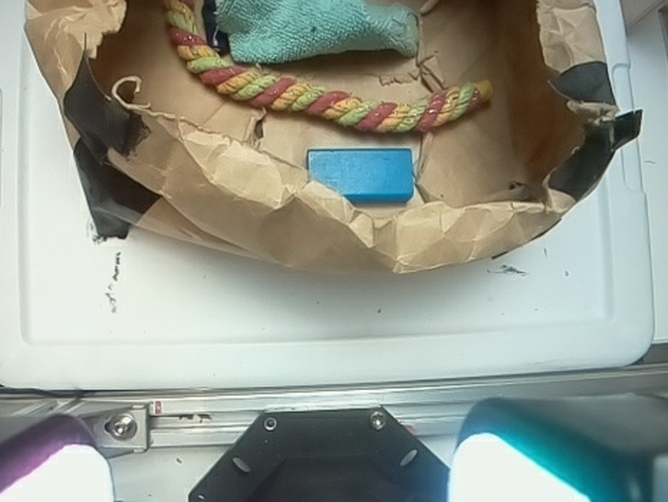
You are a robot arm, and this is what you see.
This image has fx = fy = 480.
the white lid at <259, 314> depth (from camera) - 28.5 cm
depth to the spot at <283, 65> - 30.3 cm
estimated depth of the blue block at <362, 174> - 28.8 cm
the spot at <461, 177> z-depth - 30.7 cm
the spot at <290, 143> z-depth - 29.6 cm
